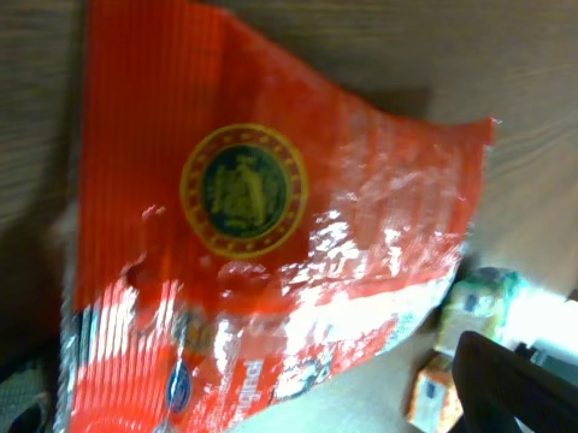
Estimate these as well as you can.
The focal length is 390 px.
(1) How far back from the lens is the spot at <430, 99>?
Solution: I'd estimate 17.5 cm.
(2) What's the depth of the spot at <226, 327> in this frame?
Solution: Somewhere near 9.3 cm.
(3) i need the depth for the spot at <90, 225>
Solution: The camera is 8.1 cm from the spot at <90, 225>.
(4) Range to the spot at <98, 270>?
Solution: I'd say 8.1 cm.
(5) In this photo, does the spot at <176, 217> lie less than 4 cm from the point the shot was taken from? Return a boolean.
Solution: False
(6) What's the length of the vector from the spot at <90, 225> to the spot at <226, 327>?
Solution: Approximately 3.9 cm.
(7) If I'm looking through this camera, how far away is the spot at <211, 297>?
Solution: About 9.0 cm from the camera.
